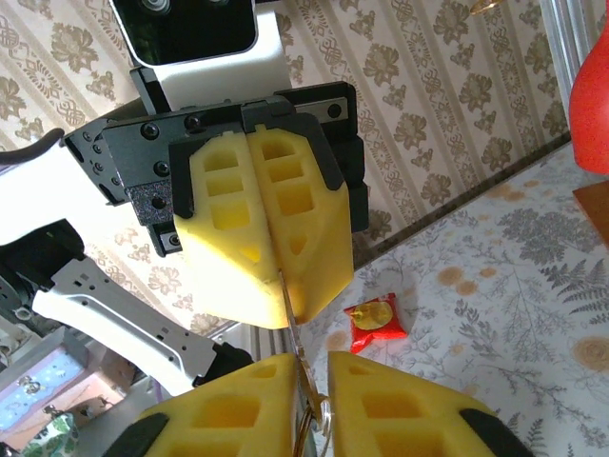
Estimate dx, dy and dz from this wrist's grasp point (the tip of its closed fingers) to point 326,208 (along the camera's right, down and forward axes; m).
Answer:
(0.004, -0.041, 0.011)

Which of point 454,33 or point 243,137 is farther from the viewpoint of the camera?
point 454,33

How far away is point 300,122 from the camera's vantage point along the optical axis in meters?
0.129

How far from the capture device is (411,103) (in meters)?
0.690

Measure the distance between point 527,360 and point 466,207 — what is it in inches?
13.58

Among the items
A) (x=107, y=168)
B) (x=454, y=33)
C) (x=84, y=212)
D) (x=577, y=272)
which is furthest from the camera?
(x=454, y=33)

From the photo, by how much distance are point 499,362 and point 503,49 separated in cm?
56.6

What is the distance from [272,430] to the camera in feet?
0.192

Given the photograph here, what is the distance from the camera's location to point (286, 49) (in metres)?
0.623

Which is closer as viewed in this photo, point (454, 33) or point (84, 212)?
point (84, 212)

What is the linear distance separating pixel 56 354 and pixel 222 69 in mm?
703

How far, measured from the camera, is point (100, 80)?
582mm

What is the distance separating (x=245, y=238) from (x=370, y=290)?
0.566 m

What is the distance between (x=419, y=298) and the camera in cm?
56.6

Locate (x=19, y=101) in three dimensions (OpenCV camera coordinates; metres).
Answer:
(-0.451, -0.199, 0.576)

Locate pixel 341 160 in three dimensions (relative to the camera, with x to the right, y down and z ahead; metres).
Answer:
(0.015, -0.030, 0.165)

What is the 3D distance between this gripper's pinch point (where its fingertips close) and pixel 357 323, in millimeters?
470

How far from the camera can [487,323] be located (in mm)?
468

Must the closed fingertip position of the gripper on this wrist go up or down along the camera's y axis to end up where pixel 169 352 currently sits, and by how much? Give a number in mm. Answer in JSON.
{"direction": "down", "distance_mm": 102}

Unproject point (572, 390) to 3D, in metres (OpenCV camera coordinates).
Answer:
(0.259, 0.159, 0.359)

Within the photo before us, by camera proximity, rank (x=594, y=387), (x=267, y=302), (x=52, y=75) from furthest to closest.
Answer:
(x=52, y=75) → (x=594, y=387) → (x=267, y=302)

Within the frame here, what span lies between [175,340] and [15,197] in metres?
0.214

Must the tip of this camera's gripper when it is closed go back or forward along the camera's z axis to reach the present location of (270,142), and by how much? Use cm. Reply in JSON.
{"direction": "forward", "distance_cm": 3.0}

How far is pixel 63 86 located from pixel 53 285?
368mm

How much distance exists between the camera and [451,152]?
2.425ft

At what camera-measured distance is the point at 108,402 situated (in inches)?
28.40

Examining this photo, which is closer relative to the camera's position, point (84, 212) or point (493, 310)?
point (84, 212)
